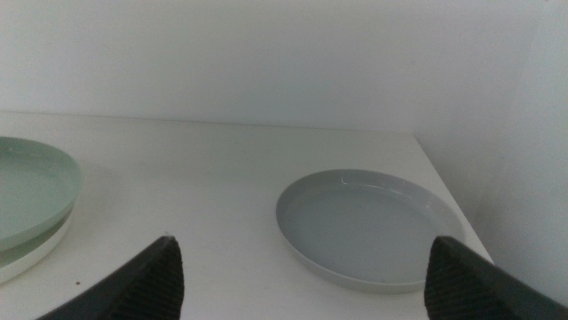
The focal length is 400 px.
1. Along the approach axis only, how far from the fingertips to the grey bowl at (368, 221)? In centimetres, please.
The grey bowl at (368, 221): 27.1 cm.
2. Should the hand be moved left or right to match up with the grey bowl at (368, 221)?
Pretty sure it's right.
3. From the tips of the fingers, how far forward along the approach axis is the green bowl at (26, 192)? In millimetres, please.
About 280 mm along the axis.
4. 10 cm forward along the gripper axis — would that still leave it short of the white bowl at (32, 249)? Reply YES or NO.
YES
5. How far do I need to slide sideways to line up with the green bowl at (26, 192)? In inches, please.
I'd say 10.9 in left.
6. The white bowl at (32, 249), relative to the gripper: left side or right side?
For the white bowl at (32, 249), it's left.
